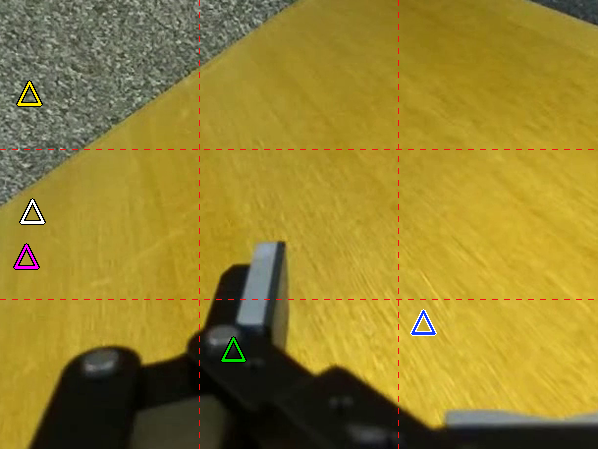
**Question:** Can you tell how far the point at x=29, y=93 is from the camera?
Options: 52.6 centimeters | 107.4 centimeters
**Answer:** 107.4 centimeters

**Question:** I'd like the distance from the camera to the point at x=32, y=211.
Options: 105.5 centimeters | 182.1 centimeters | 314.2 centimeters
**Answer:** 105.5 centimeters

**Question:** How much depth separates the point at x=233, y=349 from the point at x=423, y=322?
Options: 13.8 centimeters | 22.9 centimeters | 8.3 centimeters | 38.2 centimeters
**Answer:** 38.2 centimeters

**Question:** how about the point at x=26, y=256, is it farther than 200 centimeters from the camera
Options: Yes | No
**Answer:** No

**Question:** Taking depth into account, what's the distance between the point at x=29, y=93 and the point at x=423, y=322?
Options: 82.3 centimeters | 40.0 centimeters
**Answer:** 82.3 centimeters

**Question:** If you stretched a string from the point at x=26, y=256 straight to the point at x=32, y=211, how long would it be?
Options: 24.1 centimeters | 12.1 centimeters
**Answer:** 12.1 centimeters

